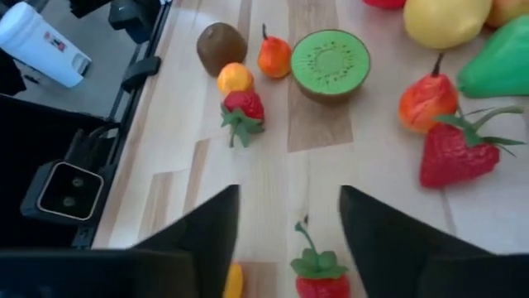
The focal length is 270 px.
Prompt: Give a pixel on a strawberry, and its distance along the optical axis in m.
Response: 320,271, 0.13 m

